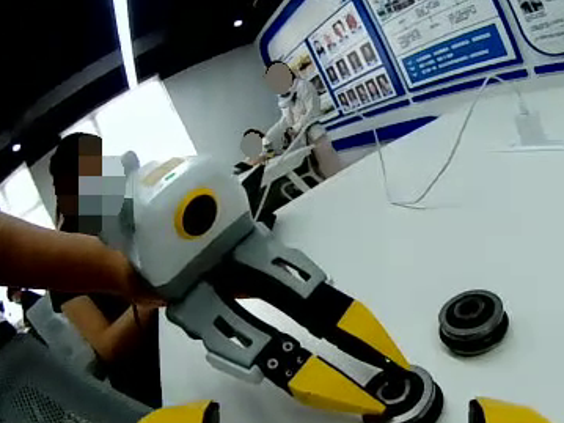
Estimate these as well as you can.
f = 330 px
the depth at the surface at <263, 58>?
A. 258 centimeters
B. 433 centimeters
B
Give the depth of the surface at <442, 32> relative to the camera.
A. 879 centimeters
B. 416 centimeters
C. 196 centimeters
C
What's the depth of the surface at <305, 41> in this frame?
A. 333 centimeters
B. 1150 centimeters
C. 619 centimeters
A
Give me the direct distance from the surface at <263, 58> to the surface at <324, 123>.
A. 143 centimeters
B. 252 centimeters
A
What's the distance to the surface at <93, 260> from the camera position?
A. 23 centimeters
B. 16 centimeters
A
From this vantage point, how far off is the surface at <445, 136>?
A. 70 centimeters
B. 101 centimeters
A
